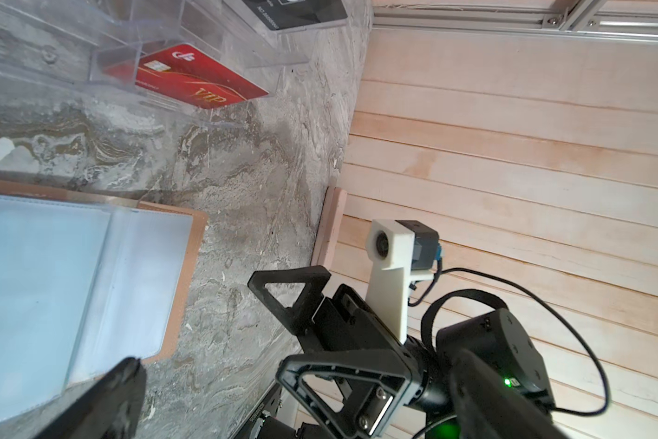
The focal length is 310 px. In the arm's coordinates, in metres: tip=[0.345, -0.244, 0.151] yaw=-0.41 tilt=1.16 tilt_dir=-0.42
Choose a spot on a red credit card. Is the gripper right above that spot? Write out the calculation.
Red credit card: at (176, 71)
Where the gripper would land: (27, 260)
Offset right in the picture ≈ 0.082 m
Offset up in the picture ≈ 0.065 m
Picture right, in the arm's axes = (cos(yaw), sin(yaw)) = (cos(-0.41), sin(-0.41)) = (0.917, -0.399)
Picture up, in the arm's axes = (-sin(yaw), cos(yaw)) = (0.399, 0.917)
Move = offset right * picture right + offset up * picture up = 0.082 * (0.917, -0.399) + 0.065 * (0.399, 0.917) = (0.101, 0.027) m
Target = tip + move = (0.345, -0.244) + (0.101, 0.027) = (0.446, -0.217) m
Distance to move = sqrt(0.101^2 + 0.027^2) = 0.105 m
Lined up (within 0.02 m)? 0.105 >= 0.02, so no
